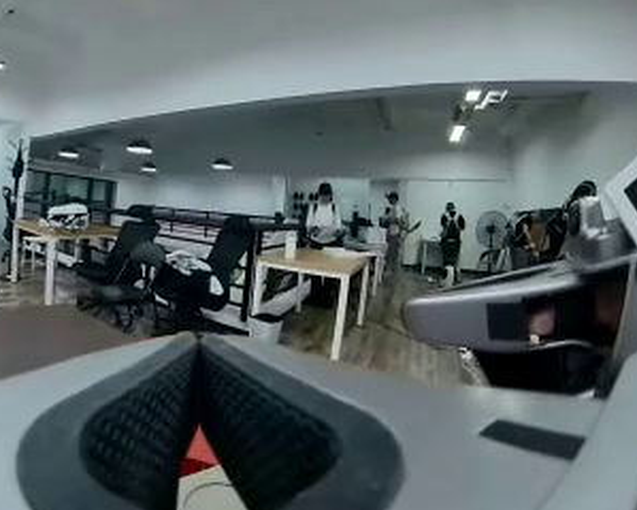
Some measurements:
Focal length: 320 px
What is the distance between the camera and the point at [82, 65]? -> Roughly 300.0 cm.
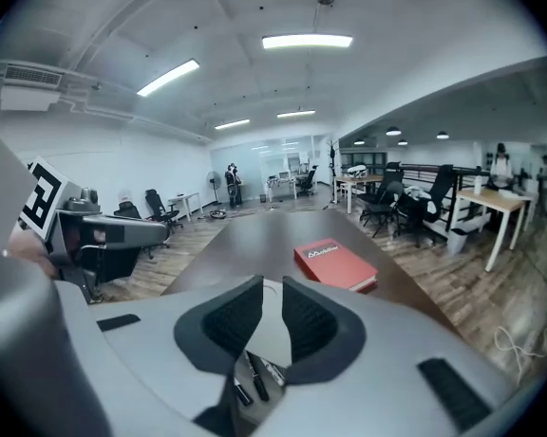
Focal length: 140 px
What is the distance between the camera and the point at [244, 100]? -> Roughly 358.6 cm.
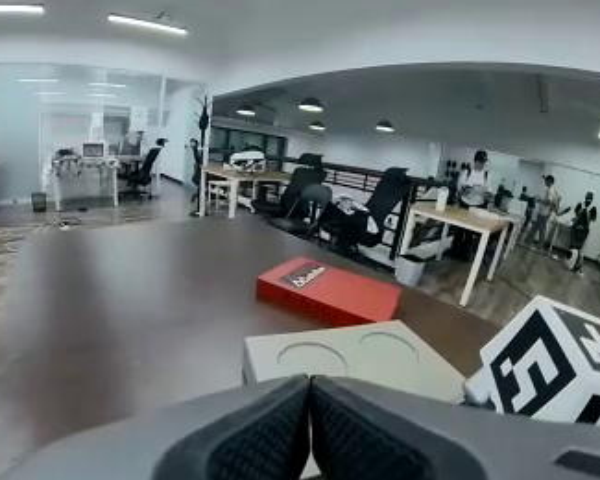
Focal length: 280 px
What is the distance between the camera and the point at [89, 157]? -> Roughly 329.3 cm.
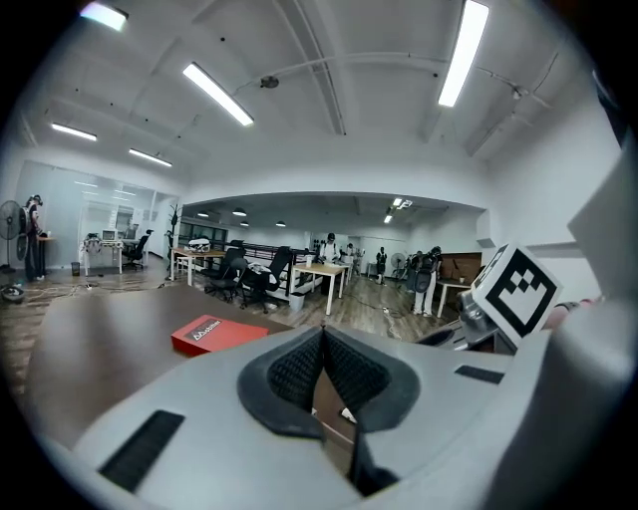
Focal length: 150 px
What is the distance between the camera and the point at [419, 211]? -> Roughly 480.2 cm.
